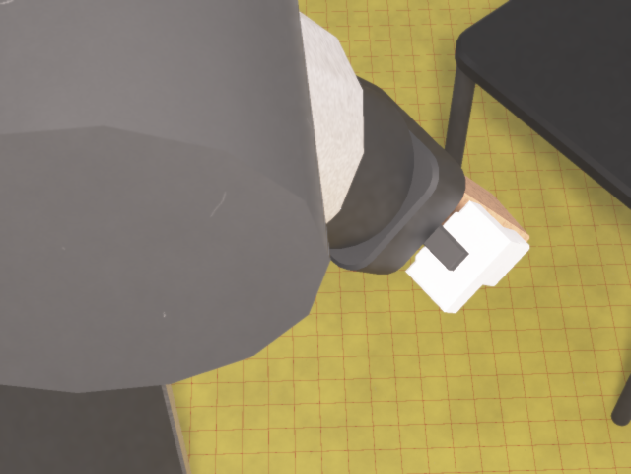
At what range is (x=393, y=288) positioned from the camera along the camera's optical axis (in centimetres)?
179.3

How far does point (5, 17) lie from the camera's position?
0.21 meters

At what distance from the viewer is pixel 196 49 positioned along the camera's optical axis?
21.9 centimetres

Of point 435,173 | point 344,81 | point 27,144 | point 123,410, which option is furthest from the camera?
point 123,410

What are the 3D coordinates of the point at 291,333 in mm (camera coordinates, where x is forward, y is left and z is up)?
(1750, 36, -145)

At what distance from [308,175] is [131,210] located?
0.04 metres

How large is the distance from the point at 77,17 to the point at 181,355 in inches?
3.49

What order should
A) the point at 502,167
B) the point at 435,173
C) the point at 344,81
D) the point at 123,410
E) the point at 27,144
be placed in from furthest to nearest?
1. the point at 502,167
2. the point at 123,410
3. the point at 435,173
4. the point at 344,81
5. the point at 27,144

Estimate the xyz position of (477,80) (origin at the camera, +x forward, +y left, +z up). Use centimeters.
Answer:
(144.4, -20.2, 19.5)

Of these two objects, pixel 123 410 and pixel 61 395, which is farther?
pixel 123 410

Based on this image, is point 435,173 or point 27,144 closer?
point 27,144

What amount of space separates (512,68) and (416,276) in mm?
1065

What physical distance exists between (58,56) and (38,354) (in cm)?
8.2

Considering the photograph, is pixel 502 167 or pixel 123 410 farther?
pixel 502 167

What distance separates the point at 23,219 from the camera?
0.22 meters

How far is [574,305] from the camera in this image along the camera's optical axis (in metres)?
1.78

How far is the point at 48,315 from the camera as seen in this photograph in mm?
249

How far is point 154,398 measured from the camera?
3.278ft

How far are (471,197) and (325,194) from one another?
0.17 m

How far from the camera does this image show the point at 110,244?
0.752 ft

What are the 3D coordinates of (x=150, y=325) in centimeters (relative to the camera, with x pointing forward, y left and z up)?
(25.7, 3.7, -2.0)

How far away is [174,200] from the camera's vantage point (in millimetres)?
219

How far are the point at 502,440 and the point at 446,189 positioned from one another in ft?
4.34
